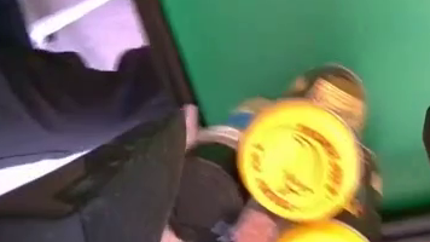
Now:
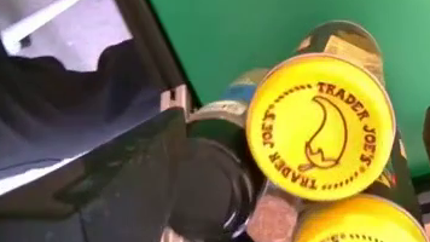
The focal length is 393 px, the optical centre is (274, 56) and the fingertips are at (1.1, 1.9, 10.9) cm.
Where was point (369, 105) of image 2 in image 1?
[340, 148]
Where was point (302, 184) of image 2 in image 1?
[280, 205]
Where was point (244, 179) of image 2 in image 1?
[233, 194]
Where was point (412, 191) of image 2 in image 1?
[374, 221]
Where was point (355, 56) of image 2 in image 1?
[338, 100]
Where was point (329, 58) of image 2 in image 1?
[309, 105]
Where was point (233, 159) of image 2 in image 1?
[226, 177]
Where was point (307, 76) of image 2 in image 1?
[290, 118]
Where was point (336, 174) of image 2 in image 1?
[308, 200]
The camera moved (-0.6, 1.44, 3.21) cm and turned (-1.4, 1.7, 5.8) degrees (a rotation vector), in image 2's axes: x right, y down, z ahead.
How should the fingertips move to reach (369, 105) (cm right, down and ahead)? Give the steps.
Same point in image 1: (340, 148)
Lens distortion: small
Corrected for the turn = (340, 148) rotated by (1.4, -1.7, -5.8) degrees = (336, 131)
Parallax in x = 336 - 369 = -33 px
Pixels from centre = 336 - 274 = 62 px
Depth = (focal length * move right - pixels from centre * move ahead) / parallax = (393 * (-0.6) - 62 * 3.21) / (-33) = (-235.8 - 199.02) / (-33) = -434.82 / (-33) = 13.2 cm
Right of the camera = (x - centre x) * depth / focal length = (369 - 274) * 13.2 / 393 = 3.2 cm
Down from the camera = (y - centre y) * depth / focal length = (105 - 56) * 13.2 / 393 = 1.6 cm
From the fingertips = (right, down, depth) - fingertips = (3.2, 1.6, 13.2) - (1.1, 1.9, 10.9) = (2.1, -0.3, 2.3) cm
Between the fingers? no
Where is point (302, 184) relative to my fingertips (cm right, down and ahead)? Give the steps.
Same point in image 1: (280, 205)
Lens distortion: small
Corrected for the turn = (280, 205) rotated by (1.4, -1.7, -5.8) degrees = (283, 193)
Parallax in x = 283 - 302 = -19 px
Pixels from centre = 283 - 274 = 9 px
Depth = (focal length * move right - pixels from centre * move ahead) / parallax = (393 * (-0.6) - 9 * 3.21) / (-19) = (-235.8 - 28.89) / (-19) = -264.69 / (-19) = 13.9 cm
Right of the camera = (x - centre x) * depth / focal length = (302 - 274) * 13.9 / 393 = 1.0 cm
Down from the camera = (y - centre y) * depth / focal length = (184 - 56) * 13.9 / 393 = 4.5 cm
From the fingertips = (right, down, depth) - fingertips = (1.0, 4.5, 13.9) - (1.1, 1.9, 10.9) = (-0.1, 2.6, 3.0) cm
Between the fingers? no
